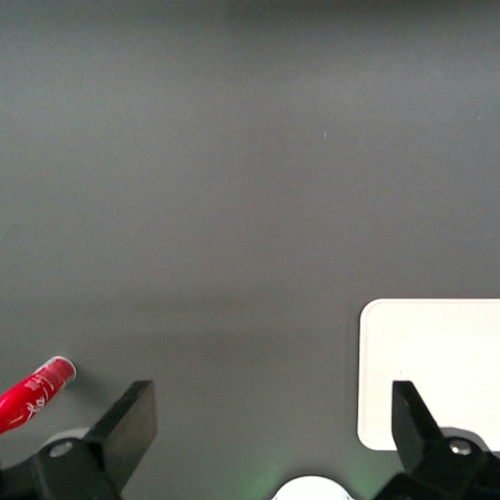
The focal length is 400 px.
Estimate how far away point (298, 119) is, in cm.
57.3
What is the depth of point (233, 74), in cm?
56.4
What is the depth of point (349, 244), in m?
0.607
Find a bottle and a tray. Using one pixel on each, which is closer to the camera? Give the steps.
Bottle: pixel (19, 404), depth ≈ 55.4 cm
Tray: pixel (483, 369), depth ≈ 63.7 cm
Compare the depths: 55.4 < 63.7
Closer to the camera: bottle
